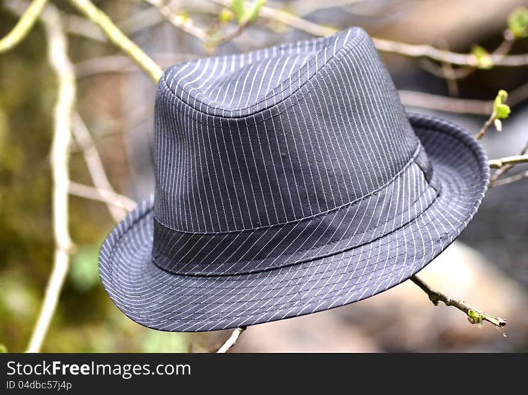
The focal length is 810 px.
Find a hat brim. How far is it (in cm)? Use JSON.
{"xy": [306, 276], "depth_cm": 52.5}
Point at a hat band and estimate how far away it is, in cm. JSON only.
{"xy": [301, 232], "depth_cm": 53.2}
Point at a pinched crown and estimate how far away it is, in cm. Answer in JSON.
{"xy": [276, 134], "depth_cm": 52.7}
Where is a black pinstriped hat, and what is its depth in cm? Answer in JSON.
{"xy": [288, 190], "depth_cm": 53.1}
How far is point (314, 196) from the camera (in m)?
0.532
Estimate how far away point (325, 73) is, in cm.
54.0
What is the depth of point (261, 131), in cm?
52.7
